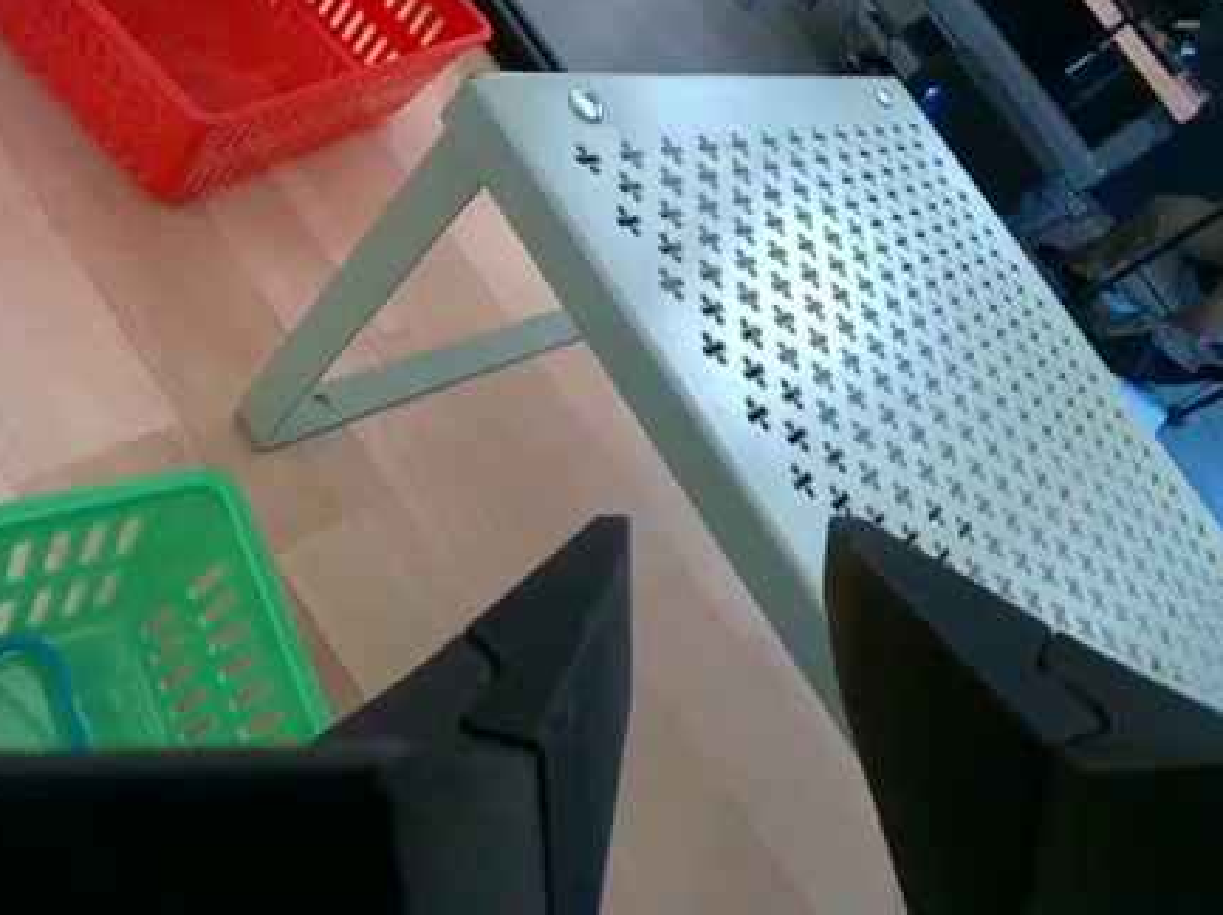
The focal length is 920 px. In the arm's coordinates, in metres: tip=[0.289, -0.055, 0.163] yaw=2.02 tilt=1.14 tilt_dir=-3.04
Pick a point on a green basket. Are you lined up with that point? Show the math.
Green basket: pixel (9, 605)
Going straight down, the gripper lands at: (254, 850)
Error right in the image ≈ -0.071 m
Error up in the image ≈ 0.037 m
Image right, in the arm's axes = (cos(yaw), sin(yaw)) = (cos(2.02), sin(2.02)) = (-0.434, 0.901)
Image up, in the arm's axes = (-sin(yaw), cos(yaw)) = (-0.901, -0.434)
Move = error right * image right + error up * image up = -0.071 * (-0.434, 0.901) + 0.037 * (-0.901, -0.434) = (-0.003, -0.080) m
Target = tip + move = (0.289, -0.055) + (-0.003, -0.080) = (0.286, -0.135) m
Length of the move = sqrt((-0.003)^2 + (-0.080)^2) = 0.080 m
Lined up (within 0.02 m)? 0.080 >= 0.02, so no
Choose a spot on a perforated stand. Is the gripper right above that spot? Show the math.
Perforated stand: pixel (885, 266)
Going straight down, the gripper lands at: (254, 850)
Error right in the image ≈ 0.098 m
Error up in the image ≈ 0.144 m
Image right, in the arm's axes = (cos(yaw), sin(yaw)) = (cos(2.02), sin(2.02)) = (-0.434, 0.901)
Image up, in the arm's axes = (-sin(yaw), cos(yaw)) = (-0.901, -0.434)
Move = error right * image right + error up * image up = 0.098 * (-0.434, 0.901) + 0.144 * (-0.901, -0.434) = (-0.172, 0.026) m
Target = tip + move = (0.289, -0.055) + (-0.172, 0.026) = (0.117, -0.029) m
Length of the move = sqrt((-0.172)^2 + 0.026^2) = 0.174 m
Lined up (within 0.02 m)? 0.174 >= 0.02, so no
